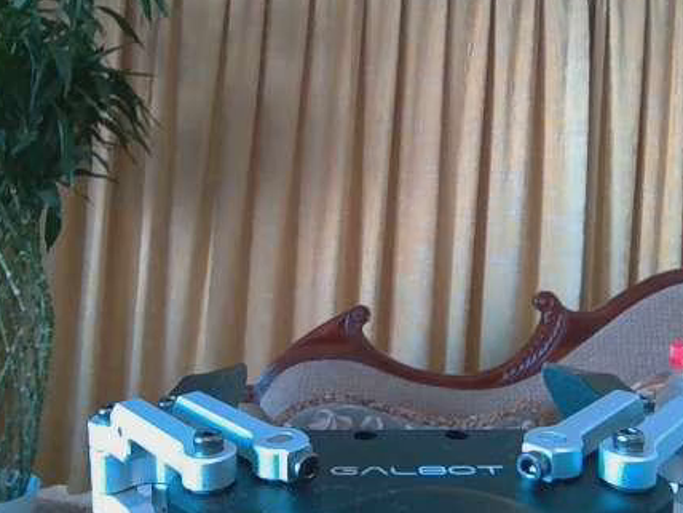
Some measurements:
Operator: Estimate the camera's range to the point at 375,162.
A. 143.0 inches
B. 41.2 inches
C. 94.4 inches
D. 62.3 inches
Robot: C.
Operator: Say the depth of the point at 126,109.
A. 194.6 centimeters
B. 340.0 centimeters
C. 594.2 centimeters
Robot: A.
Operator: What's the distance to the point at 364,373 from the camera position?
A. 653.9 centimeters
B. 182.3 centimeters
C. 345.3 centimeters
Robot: B.
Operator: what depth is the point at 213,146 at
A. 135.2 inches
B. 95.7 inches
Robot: B.
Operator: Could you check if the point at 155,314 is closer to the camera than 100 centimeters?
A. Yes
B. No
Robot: B.
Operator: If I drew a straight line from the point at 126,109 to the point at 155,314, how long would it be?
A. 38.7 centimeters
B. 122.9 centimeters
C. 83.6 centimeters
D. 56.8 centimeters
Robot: C.
